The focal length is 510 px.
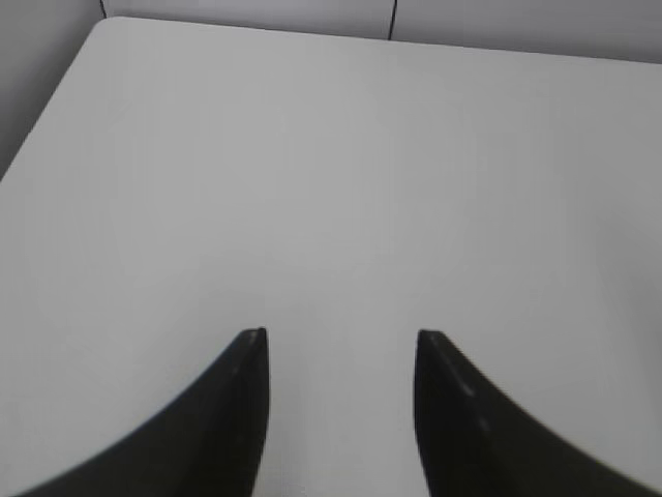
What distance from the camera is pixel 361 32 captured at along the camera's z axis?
1.952ft

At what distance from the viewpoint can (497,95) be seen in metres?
0.533

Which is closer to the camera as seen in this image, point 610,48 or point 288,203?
point 288,203

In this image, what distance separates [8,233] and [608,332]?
429 mm

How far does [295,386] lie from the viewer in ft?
1.023

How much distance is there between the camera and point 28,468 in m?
0.270

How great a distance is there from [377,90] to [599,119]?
229mm

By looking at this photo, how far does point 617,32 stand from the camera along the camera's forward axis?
0.596 meters

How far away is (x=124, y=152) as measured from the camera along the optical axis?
0.427 meters

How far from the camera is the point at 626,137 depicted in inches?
20.00

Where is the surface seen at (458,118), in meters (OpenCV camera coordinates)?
(0.123, -0.114, 0.502)

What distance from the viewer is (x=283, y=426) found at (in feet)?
0.971

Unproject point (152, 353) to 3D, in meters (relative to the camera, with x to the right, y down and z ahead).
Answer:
(-0.113, 0.074, 0.318)

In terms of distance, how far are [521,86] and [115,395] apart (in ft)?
1.590

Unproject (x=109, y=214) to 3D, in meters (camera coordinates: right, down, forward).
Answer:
(-0.169, -0.015, 0.383)

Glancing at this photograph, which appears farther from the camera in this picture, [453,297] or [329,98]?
[329,98]

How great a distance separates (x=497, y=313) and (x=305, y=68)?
32.0 cm

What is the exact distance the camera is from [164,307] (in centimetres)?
33.9

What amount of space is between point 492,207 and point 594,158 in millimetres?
133

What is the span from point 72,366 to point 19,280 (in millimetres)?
79
